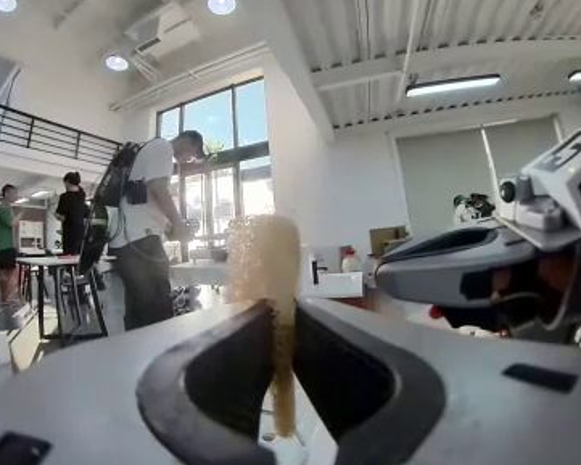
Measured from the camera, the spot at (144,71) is 4.4m away.
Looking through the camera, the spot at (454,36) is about 1.7m away.
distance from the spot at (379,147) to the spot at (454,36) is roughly 2.3m
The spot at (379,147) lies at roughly 3.9m from the camera.
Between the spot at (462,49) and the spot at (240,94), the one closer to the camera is the spot at (462,49).
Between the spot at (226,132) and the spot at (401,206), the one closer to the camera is the spot at (401,206).
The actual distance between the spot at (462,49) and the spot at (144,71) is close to 6.4m.
